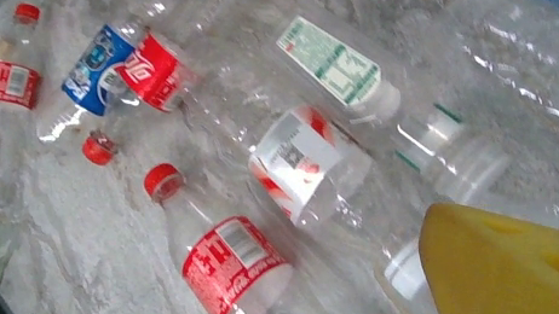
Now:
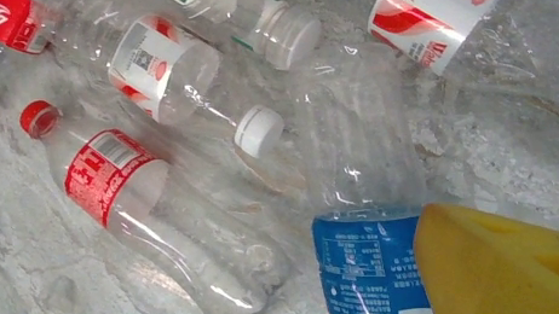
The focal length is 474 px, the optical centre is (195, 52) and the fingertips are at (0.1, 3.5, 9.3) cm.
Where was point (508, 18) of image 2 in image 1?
out of view
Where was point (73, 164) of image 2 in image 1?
[196, 248]
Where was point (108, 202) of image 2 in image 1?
[228, 302]
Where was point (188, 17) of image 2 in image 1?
[348, 120]
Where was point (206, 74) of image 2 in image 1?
[351, 177]
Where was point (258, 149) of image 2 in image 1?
[414, 292]
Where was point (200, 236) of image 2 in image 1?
out of view
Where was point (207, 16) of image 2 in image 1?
[370, 122]
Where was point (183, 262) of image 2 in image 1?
out of view
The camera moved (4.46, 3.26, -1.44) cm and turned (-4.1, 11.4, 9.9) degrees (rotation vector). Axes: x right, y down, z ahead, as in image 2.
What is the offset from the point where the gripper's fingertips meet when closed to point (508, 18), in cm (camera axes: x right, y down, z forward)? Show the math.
Same point in image 1: out of view, so can't triangulate
Depth by eye ~ 27.2 cm
Right of the camera ~ 18.2 cm
Down from the camera ~ -2.0 cm
From the fingertips = (right, down, depth) - fingertips = (18.2, -2.0, 27.2) - (0.1, 3.5, 9.3) = (18.1, -5.5, 17.9) cm
Between the fingers? no
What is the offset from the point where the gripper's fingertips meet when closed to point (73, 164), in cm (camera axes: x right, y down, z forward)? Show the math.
Same point in image 1: (196, 248)
Lens distortion: small
Without the rotation = (196, 248) rotated by (4.1, -11.4, -9.9) degrees = (133, 217)
Shift in x = 133 - 73 = 60 px
Pixels from centre = 133 - 195 = -62 px
Depth = (focal length * move right - pixels from centre * move ahead) / shift = (474 * 4.46 - (-62) * (-1.44)) / 60 = (2114.04 - 89.28) / 60 = 2024.76 / 60 = 33.7 cm
Right of the camera = (x - centre x) * depth / focal length = (73 - 195) * 33.7 / 474 = -8.7 cm
Down from the camera = (y - centre y) * depth / focal length = (164 - 52) * 33.7 / 474 = 8.0 cm
From the fingertips = (right, down, depth) - fingertips = (-8.7, 8.0, 33.7) - (0.1, 3.5, 9.3) = (-8.8, 4.5, 24.4) cm
Between the fingers? no
